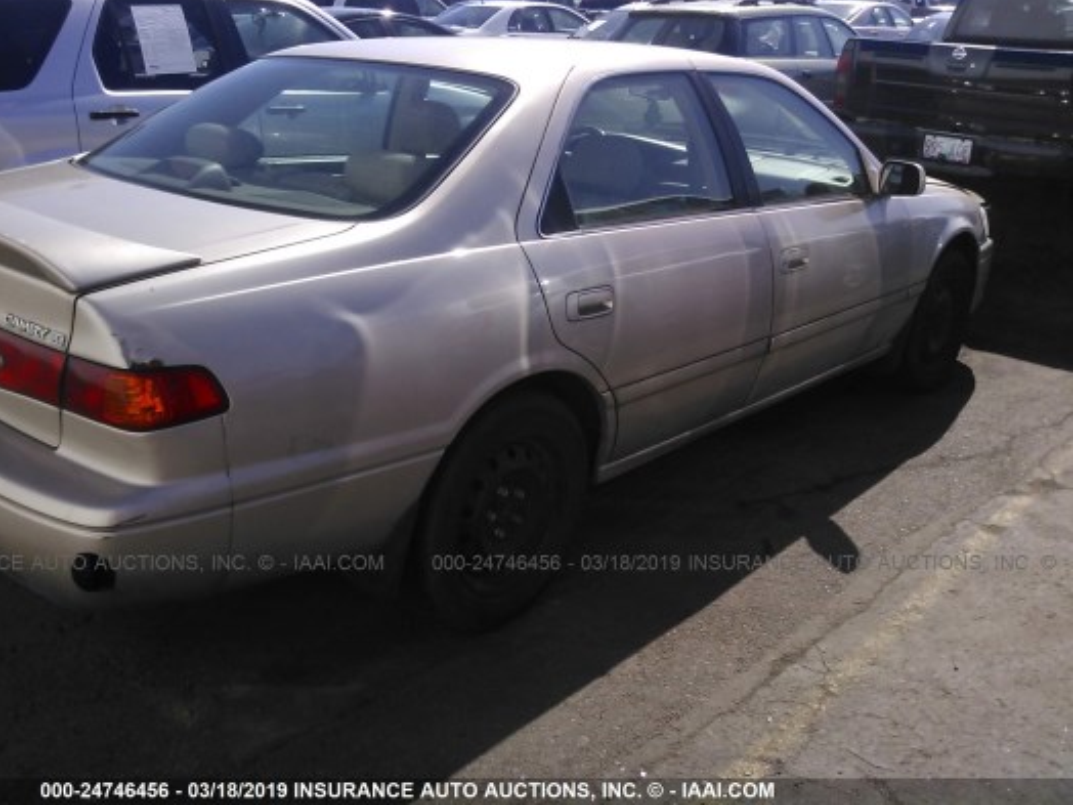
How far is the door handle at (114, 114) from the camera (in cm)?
594.7
